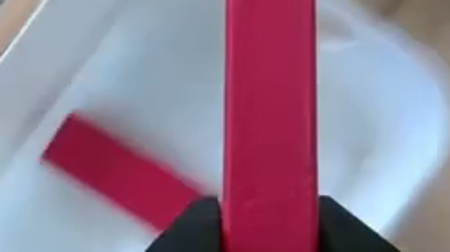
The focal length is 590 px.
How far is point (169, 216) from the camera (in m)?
0.241
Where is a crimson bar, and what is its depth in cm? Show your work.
Location: (269, 66)
Endpoints: (225, 100), (315, 100)
Size in the image = 315 - 225 = 90 px
True size: about 1.4 cm
Distance = focal length * true size / size in the image = 590 * 1.4 / 90 = 9.2 cm
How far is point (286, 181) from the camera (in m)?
0.093
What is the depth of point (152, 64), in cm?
25.7
